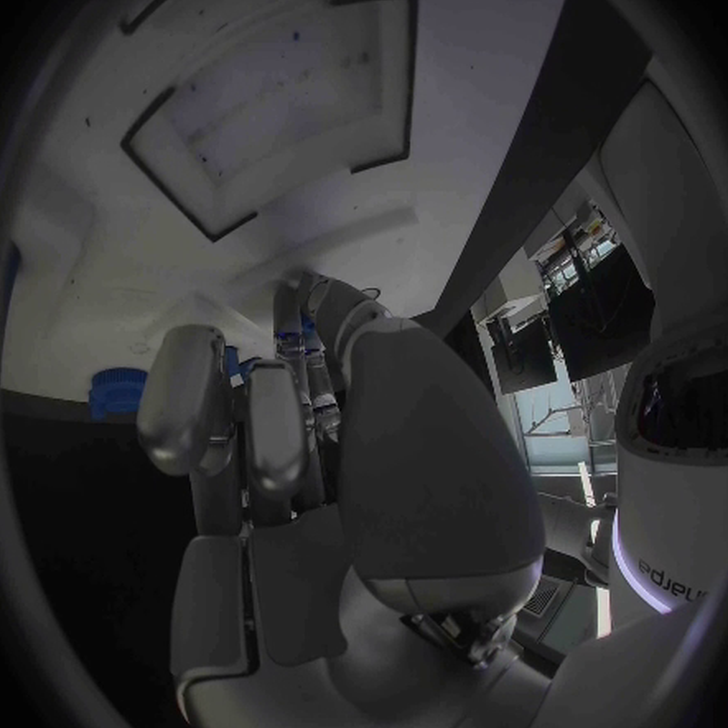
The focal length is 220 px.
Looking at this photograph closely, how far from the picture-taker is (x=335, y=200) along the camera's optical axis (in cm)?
8.7

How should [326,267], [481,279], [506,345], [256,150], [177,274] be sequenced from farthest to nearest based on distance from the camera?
1. [506,345]
2. [481,279]
3. [326,267]
4. [177,274]
5. [256,150]

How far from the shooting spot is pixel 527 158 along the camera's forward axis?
85mm

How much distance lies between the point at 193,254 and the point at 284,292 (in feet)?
0.19

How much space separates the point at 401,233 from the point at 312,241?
0.156ft

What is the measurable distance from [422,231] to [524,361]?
1.70 metres

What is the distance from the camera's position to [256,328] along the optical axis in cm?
15.4

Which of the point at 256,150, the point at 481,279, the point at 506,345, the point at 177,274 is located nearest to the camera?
the point at 256,150

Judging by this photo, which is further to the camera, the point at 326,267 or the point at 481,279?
the point at 481,279

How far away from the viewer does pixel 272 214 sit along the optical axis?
0.268 feet

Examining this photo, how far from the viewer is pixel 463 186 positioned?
3.90 inches

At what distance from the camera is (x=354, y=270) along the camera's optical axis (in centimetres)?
13.1

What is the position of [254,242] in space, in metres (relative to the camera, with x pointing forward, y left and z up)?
(0.091, 0.051, 0.046)

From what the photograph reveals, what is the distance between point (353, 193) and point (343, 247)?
2.5 cm

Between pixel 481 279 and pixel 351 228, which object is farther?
pixel 481 279

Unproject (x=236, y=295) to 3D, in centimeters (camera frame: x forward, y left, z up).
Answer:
(11.3, 7.4, 3.2)

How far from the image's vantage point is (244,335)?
15.4cm

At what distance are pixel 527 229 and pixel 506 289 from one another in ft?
4.48

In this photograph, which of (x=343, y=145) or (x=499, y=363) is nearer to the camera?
(x=343, y=145)

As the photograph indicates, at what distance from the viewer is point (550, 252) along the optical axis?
805 millimetres

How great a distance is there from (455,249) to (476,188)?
5.6 centimetres

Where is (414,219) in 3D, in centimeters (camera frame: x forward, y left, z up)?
(10.8, -2.7, 6.2)

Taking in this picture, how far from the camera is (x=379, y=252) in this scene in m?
0.12
